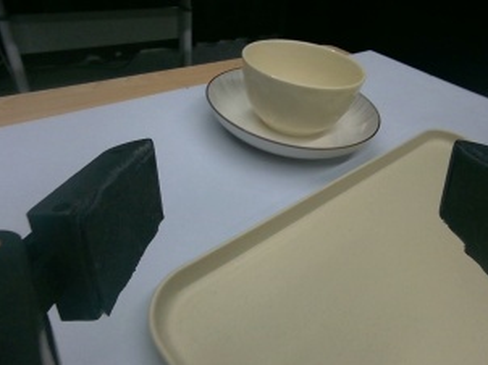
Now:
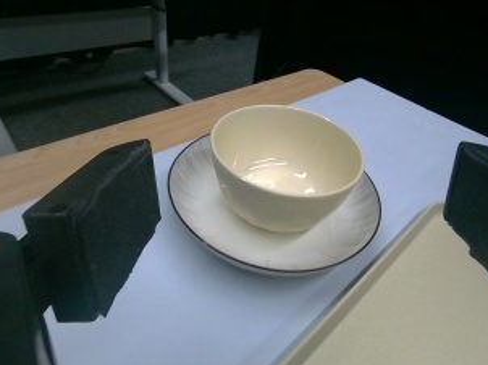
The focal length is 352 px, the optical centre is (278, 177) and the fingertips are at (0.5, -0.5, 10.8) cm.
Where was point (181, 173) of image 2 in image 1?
[216, 93]
